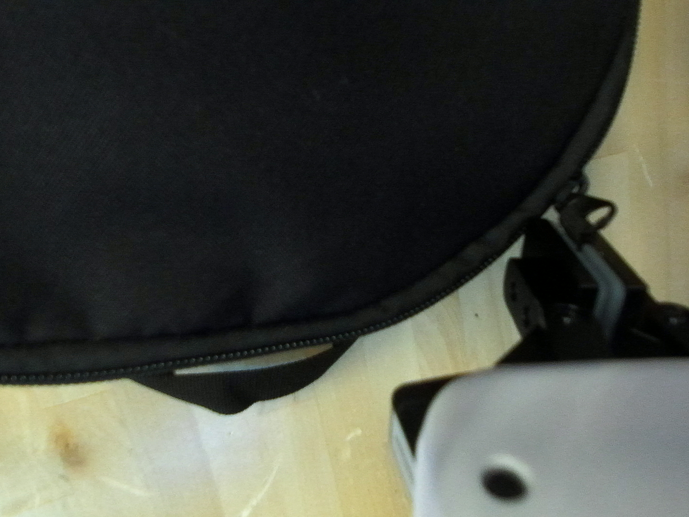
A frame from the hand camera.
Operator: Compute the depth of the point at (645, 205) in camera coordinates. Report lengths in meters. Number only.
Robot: 0.281
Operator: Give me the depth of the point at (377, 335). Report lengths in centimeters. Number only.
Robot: 25.1
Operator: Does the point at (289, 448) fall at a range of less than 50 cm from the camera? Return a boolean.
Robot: true
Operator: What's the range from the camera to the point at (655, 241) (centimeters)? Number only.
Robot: 28.9
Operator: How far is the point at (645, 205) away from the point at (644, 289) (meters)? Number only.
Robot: 0.197
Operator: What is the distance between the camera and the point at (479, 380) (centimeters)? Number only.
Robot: 7.8
